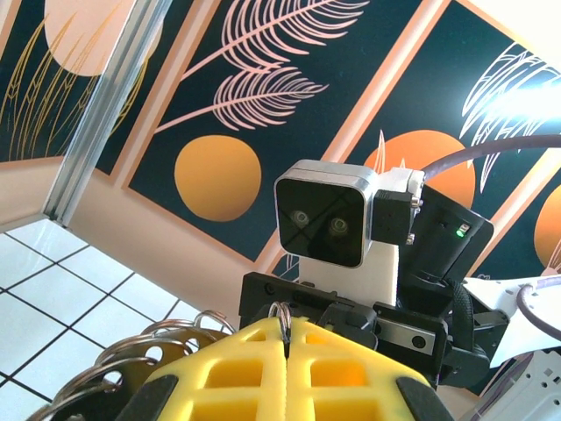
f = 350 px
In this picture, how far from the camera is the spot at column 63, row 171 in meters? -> About 0.683 meters.
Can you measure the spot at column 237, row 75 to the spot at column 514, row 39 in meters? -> approx 0.494 meters
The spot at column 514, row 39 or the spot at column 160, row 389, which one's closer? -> Looks like the spot at column 160, row 389.
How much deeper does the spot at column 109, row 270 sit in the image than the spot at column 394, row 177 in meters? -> Just about 0.469 meters.
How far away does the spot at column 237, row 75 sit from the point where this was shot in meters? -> Close to 0.651 meters.
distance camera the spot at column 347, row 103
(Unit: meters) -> The camera is 0.649 meters from the spot at column 347, row 103.
